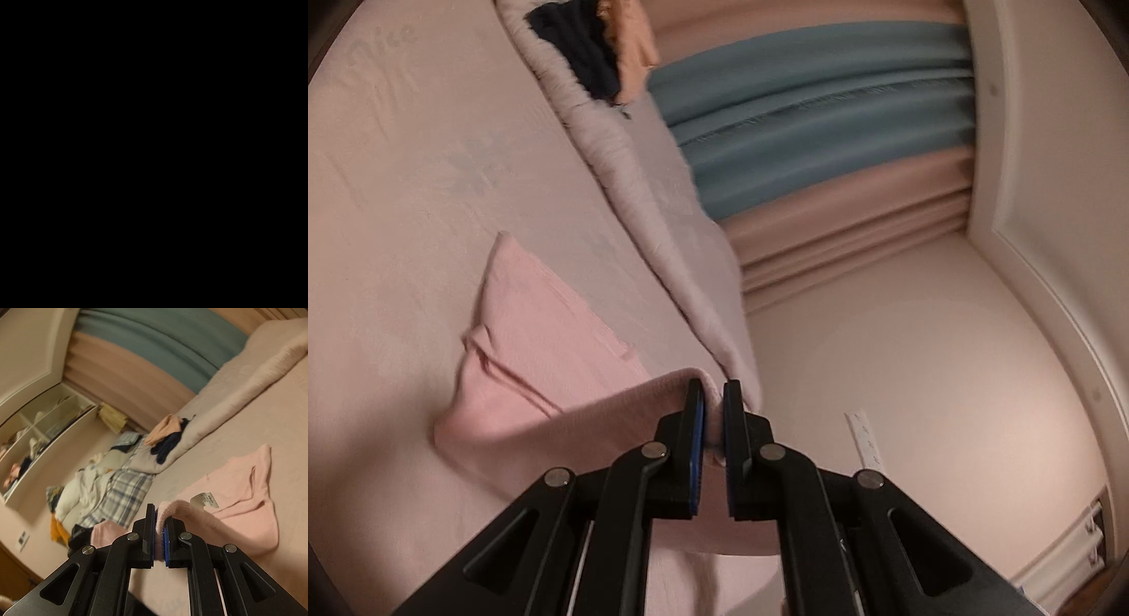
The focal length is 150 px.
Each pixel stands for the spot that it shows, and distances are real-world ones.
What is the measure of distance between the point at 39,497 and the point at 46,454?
0.35 meters

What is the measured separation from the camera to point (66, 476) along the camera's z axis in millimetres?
1096

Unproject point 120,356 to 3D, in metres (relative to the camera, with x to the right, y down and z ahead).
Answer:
(-0.279, -0.899, 0.983)

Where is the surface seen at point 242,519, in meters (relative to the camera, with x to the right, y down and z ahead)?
(0.149, 0.094, 0.200)

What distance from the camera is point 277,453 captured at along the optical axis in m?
0.21

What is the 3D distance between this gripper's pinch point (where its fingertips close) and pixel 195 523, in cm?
3.7

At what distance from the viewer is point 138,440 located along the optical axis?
1.28 meters

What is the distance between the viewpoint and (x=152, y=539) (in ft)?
0.25

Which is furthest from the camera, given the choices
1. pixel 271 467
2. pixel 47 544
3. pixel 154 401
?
pixel 154 401

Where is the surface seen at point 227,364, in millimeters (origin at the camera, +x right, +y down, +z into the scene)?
(496, -669, 742)

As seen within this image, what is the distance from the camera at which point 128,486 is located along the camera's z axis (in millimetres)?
805

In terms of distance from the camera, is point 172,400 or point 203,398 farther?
point 172,400

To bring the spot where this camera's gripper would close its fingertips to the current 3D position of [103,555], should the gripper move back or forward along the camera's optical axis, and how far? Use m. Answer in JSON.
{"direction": "back", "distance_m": 0.065}

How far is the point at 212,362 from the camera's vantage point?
830 millimetres

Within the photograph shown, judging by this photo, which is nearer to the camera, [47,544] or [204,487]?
[204,487]

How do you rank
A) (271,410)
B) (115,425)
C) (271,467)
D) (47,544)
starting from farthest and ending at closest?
1. (115,425)
2. (47,544)
3. (271,410)
4. (271,467)

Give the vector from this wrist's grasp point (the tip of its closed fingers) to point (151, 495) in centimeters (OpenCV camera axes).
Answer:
(-1.4, 12.4, 60.2)

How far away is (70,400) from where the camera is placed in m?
1.19

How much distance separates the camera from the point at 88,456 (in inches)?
49.40

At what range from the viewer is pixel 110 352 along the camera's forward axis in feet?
3.17

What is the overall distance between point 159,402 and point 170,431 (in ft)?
2.04

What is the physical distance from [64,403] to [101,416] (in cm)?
43.2

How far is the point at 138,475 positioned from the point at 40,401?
1.23 metres

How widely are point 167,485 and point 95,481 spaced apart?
0.50 meters

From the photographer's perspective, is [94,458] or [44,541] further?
[94,458]

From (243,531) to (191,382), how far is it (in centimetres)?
110.5

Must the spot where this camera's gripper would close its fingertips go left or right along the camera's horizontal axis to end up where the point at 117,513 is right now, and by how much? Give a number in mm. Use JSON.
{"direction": "left", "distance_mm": 192}
